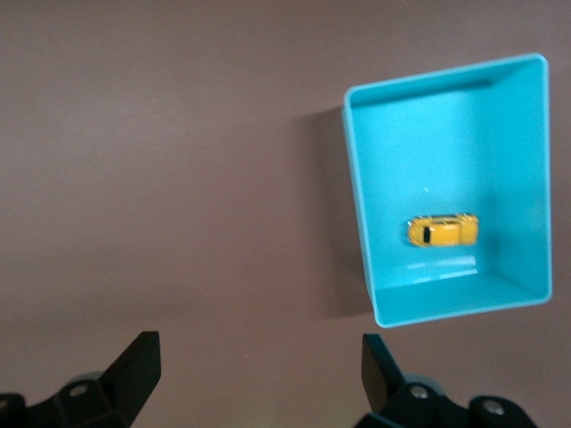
Question: is point column 152, row 376 nearer to camera compared to point column 429, row 144
Answer: yep

Question: How far away does point column 223, row 283 sit from the point where this was shot?
Answer: 57 cm

Question: Which of these two is further from the camera: point column 105, row 37, point column 63, row 376?
Answer: point column 63, row 376

Question: How far away does point column 546, row 247 sit from the point where this was shot?
Answer: 46 cm

Question: How far away from the viewer does point column 180, row 274 sit?
Answer: 57 cm

